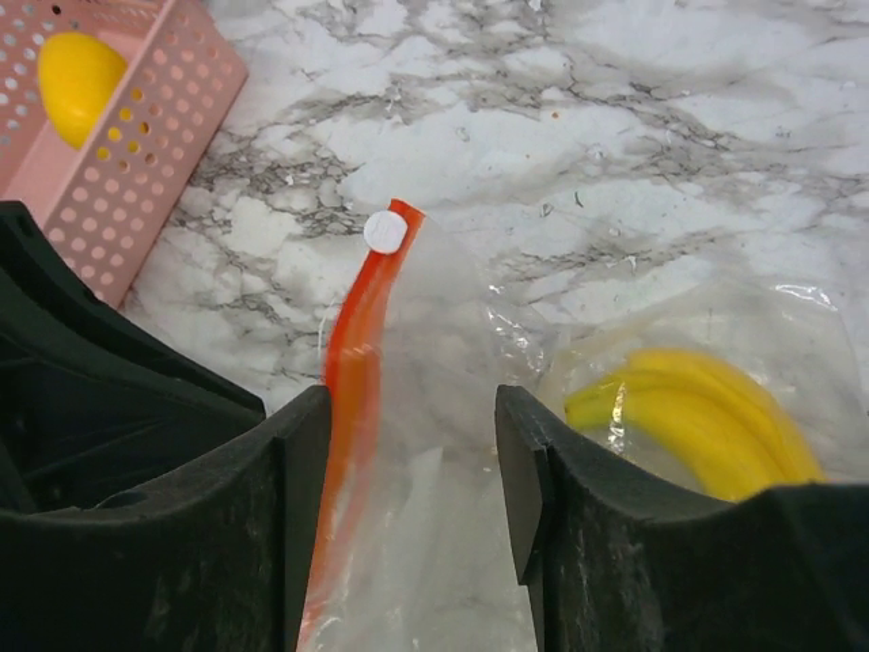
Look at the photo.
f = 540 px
For moving the curved yellow plastic banana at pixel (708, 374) to the yellow-orange oval plastic lemon, state the direction in the image: up or down. up
Pick the yellow-orange oval plastic lemon as your reference: is the curved yellow plastic banana to the left or to the right in the frame? right
The curved yellow plastic banana is the target. Does the yellow-orange oval plastic lemon need to go farther from the camera or closer to it to reach it? Answer with one word. closer
